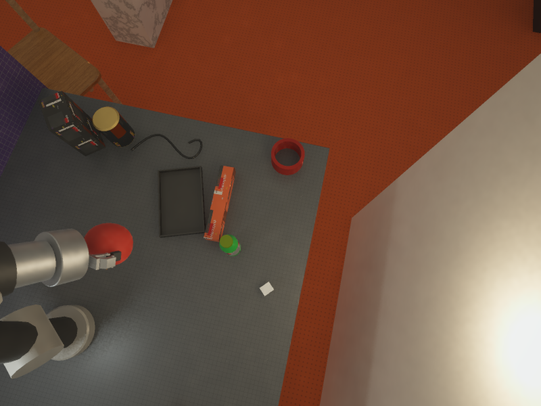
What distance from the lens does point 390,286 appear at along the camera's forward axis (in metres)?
0.929

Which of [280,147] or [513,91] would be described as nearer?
[513,91]

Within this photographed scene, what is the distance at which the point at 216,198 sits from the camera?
0.887 m

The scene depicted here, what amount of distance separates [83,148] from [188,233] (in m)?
0.397

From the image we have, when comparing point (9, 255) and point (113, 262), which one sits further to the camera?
point (113, 262)

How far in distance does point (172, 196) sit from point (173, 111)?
3.662 ft

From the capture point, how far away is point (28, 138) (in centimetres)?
97.7

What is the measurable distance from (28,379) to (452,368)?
970mm

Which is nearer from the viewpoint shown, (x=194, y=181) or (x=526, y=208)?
(x=526, y=208)

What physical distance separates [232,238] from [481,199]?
52.5cm

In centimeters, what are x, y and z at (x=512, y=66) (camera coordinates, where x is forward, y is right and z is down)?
(194.4, 146.9, -82.5)

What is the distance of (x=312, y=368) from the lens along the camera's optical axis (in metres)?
1.522

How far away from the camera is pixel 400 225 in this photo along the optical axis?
957 millimetres

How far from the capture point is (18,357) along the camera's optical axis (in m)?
0.624

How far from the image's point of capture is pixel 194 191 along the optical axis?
36.56 inches

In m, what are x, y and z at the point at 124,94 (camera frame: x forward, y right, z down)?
(1.903, -0.864, -0.644)

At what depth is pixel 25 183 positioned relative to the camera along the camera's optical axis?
940mm
